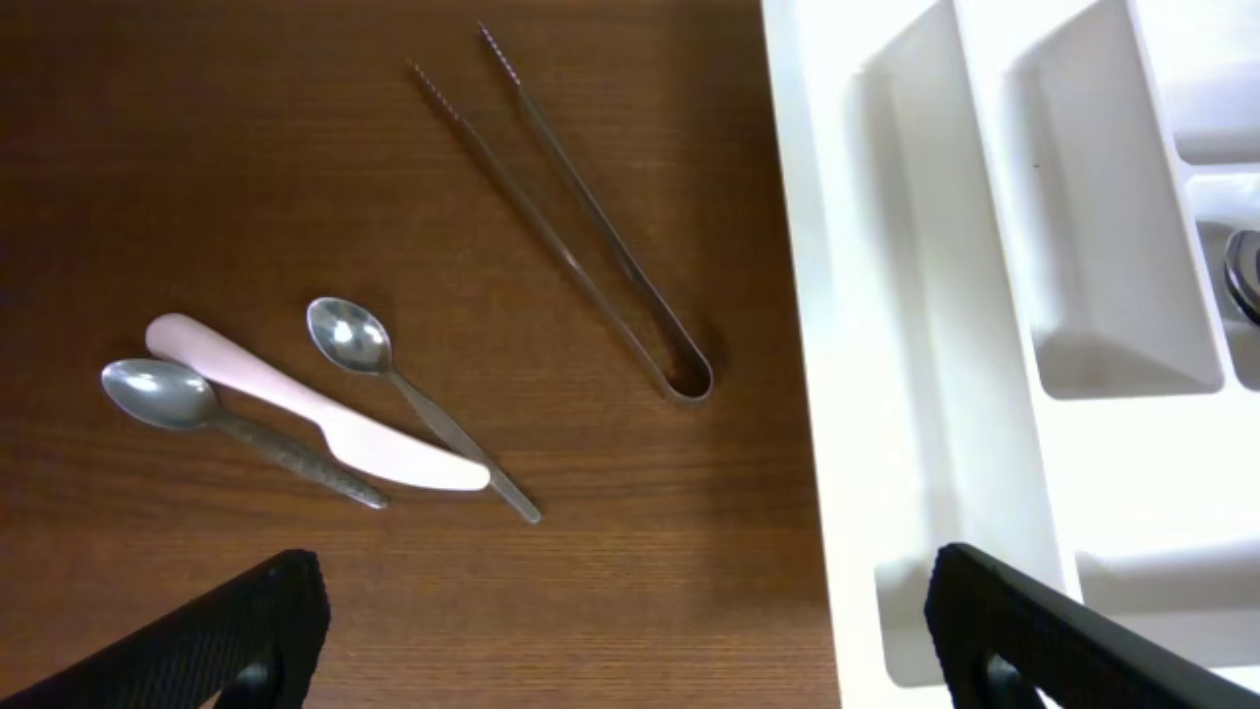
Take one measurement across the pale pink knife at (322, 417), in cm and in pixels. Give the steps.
Actual span: about 16.7 cm
Edge pixels: (149, 330), (465, 490)
Span in the image = sqrt((465 - 149)^2 + (490 - 330)^2) = 354 px
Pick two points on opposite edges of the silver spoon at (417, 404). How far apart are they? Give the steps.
Actual span: about 13.9 cm
Edge pixels: (315, 301), (536, 523)
Span in the image = sqrt((536 - 315)^2 + (523 - 301)^2) = 313 px
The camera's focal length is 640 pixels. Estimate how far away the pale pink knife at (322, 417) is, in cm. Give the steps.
Distance = focal length * actual span / span in the image = 640 * 16.7 / 354 = 30.2 cm
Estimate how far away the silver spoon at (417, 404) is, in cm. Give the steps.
Distance = focal length * actual span / span in the image = 640 * 13.9 / 313 = 28.4 cm
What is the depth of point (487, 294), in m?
0.307
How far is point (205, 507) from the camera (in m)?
0.281
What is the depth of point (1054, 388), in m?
0.305
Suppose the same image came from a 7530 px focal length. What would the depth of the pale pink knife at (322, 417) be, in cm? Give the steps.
Distance = focal length * actual span / span in the image = 7530 * 16.7 / 354 = 355.2 cm
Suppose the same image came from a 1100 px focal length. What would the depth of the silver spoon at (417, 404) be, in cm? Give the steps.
Distance = focal length * actual span / span in the image = 1100 * 13.9 / 313 = 48.8 cm
